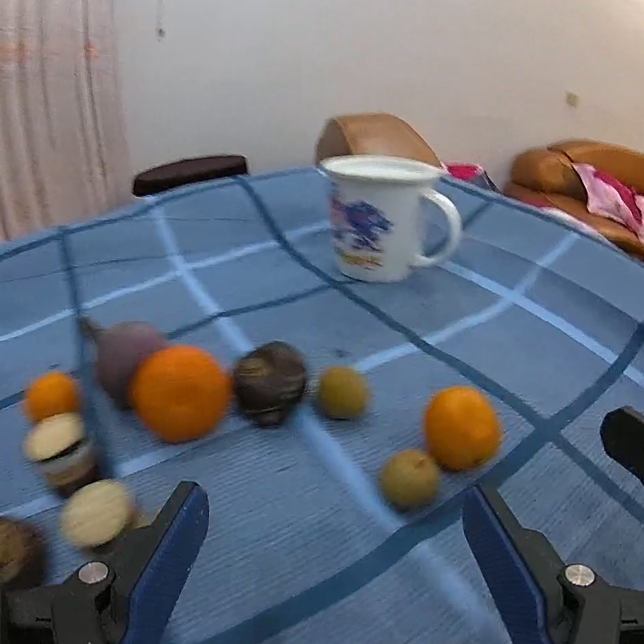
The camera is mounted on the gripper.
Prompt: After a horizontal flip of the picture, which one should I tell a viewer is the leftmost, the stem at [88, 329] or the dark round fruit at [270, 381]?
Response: the dark round fruit

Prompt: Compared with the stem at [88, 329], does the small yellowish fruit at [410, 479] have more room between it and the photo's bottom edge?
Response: no

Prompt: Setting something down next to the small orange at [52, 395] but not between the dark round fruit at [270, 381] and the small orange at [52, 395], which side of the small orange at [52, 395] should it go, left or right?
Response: left

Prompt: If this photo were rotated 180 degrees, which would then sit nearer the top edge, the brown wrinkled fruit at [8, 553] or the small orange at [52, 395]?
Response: the brown wrinkled fruit

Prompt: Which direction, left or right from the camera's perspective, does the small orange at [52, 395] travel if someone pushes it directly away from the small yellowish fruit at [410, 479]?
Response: left

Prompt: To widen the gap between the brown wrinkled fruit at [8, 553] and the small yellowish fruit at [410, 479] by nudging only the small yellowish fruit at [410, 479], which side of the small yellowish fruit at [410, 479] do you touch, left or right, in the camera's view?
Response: left

